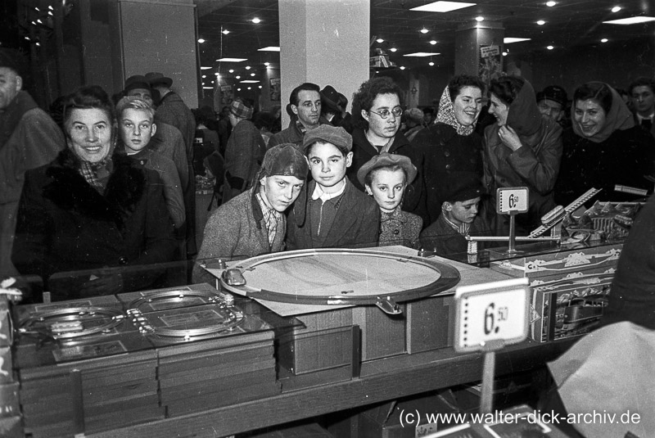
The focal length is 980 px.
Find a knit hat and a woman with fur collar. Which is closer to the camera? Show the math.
Knit hat: pixel (387, 162), depth ≈ 346.4 cm
Woman with fur collar: pixel (92, 210), depth ≈ 311.3 cm
Comparison: 311.3 < 346.4
Closer: woman with fur collar
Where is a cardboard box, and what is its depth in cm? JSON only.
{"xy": [569, 304], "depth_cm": 280.6}
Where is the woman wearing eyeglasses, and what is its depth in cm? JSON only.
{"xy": [385, 136], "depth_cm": 347.3}
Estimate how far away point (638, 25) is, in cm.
390.1
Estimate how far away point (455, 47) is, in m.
3.568
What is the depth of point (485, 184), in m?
3.716
